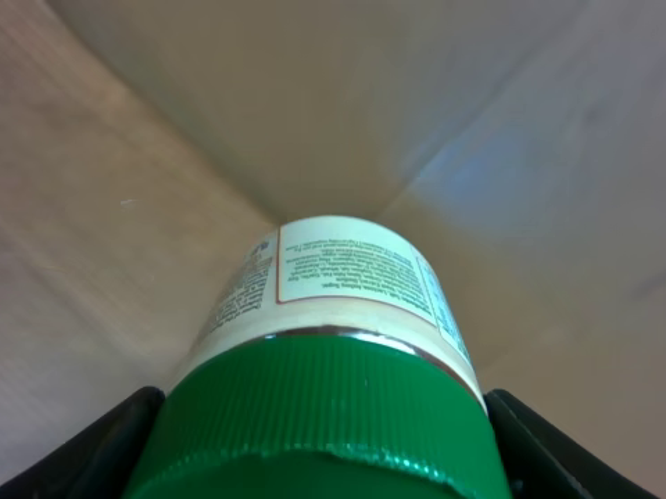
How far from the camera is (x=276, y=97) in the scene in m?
0.331

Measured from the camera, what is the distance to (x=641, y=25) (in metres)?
0.201

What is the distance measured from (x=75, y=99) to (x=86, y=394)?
0.250 m

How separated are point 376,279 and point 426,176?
0.731 feet

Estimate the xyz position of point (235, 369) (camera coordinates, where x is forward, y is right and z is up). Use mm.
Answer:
(72, -16, -19)

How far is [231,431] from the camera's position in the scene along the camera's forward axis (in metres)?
0.062

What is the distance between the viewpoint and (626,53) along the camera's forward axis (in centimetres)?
20.9

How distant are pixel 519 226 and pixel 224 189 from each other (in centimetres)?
24.4

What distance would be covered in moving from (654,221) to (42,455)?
0.355 metres

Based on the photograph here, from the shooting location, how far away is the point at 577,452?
2.62 inches

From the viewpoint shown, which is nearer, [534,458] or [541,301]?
[534,458]

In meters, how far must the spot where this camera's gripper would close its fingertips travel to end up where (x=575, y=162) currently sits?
0.218

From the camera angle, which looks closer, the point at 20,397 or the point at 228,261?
the point at 20,397

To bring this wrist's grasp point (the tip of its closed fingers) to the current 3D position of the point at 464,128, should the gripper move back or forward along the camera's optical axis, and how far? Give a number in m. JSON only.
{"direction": "forward", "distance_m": 0.174}

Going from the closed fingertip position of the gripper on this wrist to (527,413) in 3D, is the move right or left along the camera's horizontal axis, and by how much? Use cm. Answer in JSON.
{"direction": "right", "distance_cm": 3.6}

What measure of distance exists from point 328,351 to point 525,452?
3.6cm

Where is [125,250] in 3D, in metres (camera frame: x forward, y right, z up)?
(0.326, -0.151, 0.000)

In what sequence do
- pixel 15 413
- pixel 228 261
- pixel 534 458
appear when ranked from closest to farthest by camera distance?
pixel 534 458
pixel 15 413
pixel 228 261

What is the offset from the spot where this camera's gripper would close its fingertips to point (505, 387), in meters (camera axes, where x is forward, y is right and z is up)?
(0.266, 0.139, -0.076)

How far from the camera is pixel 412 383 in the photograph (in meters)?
0.071

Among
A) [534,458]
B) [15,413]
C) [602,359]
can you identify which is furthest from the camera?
[602,359]

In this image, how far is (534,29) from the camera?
0.732ft

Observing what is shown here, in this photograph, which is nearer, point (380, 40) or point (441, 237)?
point (380, 40)

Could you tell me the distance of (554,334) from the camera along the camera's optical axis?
0.311m

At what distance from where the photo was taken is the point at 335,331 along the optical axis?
75 millimetres

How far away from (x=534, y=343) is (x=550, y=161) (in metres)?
0.138

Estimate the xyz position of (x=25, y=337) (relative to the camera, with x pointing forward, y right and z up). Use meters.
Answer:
(0.268, -0.186, -0.053)
